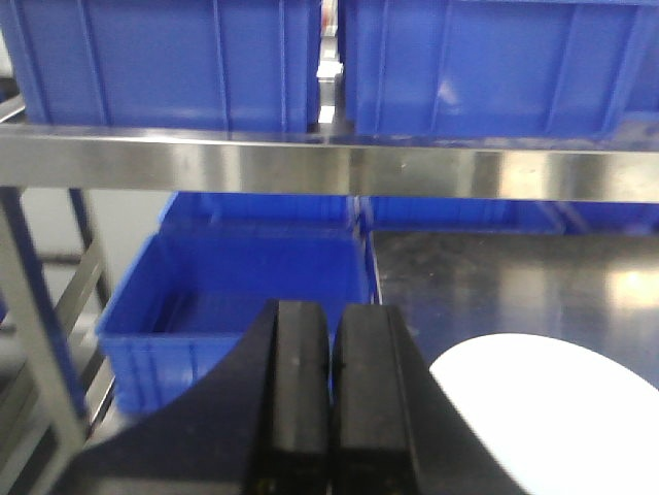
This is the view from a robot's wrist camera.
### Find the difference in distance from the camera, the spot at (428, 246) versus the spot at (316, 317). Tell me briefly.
Close to 43.7 centimetres.

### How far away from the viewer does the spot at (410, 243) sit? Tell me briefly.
Somewhere near 55.4 centimetres.

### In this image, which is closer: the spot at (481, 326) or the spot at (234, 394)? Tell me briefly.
Pretty sure it's the spot at (234, 394).

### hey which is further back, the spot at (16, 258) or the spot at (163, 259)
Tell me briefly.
That's the spot at (163, 259).

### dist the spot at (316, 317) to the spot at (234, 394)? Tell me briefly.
They're about 3.6 centimetres apart.

